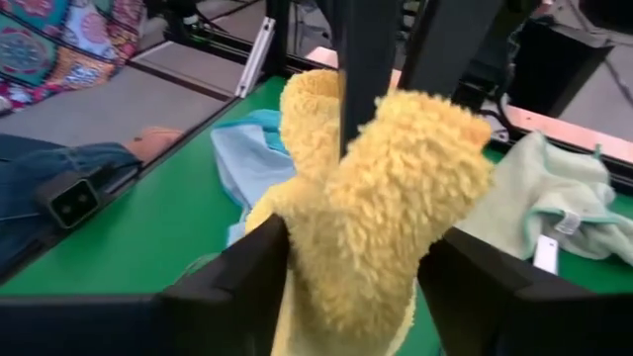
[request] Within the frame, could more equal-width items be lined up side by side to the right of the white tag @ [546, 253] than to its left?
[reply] no
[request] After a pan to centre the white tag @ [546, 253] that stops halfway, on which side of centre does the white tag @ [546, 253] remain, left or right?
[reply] right
